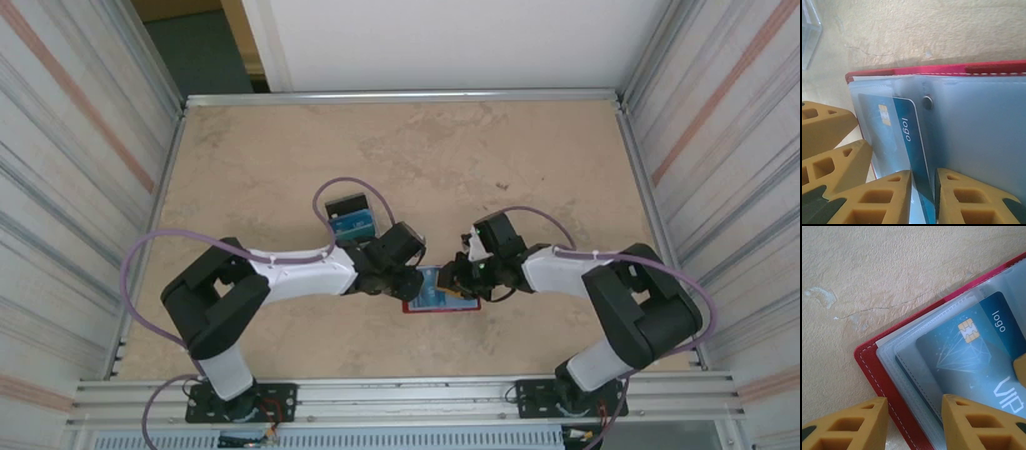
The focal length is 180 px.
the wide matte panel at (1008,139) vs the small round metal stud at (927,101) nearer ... wide matte panel
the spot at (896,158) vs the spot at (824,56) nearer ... spot at (896,158)
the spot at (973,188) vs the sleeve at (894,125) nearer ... spot at (973,188)
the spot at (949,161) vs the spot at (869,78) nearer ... spot at (949,161)
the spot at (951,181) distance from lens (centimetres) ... 7.6
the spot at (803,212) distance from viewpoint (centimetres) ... 8.6
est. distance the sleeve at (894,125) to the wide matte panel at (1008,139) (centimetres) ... 5.6
